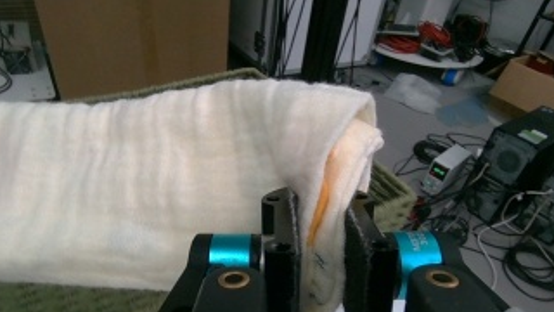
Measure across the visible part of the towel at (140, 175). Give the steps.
Physical span ≈ 8.5 cm
Endpoints: (128, 286), (149, 95)
Span in the image = √((149 - 128)² + (286 - 95)²) = 192 px
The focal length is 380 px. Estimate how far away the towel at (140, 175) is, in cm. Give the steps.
Depth = focal length · physical span / span in the image = 380 · 8.5 / 192 = 16.8 cm
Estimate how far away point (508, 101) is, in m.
2.188
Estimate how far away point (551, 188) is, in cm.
134.8
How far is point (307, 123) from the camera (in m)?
0.124
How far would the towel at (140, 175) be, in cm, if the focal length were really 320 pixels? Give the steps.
Depth = focal length · physical span / span in the image = 320 · 8.5 / 192 = 14.2 cm
